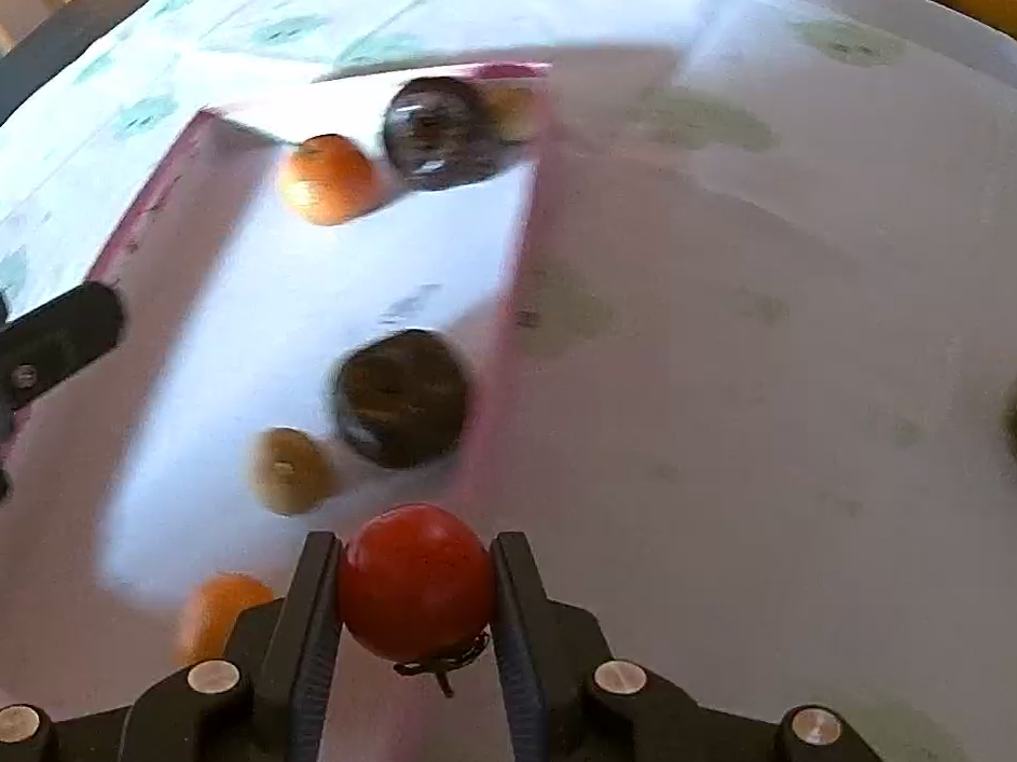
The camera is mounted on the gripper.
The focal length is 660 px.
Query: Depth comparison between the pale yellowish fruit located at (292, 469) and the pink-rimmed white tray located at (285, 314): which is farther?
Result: The pink-rimmed white tray is farther.
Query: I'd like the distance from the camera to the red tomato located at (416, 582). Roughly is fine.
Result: Looks like 10 centimetres.
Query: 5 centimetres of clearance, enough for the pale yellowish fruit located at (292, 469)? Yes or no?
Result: Yes
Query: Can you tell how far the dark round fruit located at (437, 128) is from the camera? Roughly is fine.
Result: Roughly 24 centimetres.
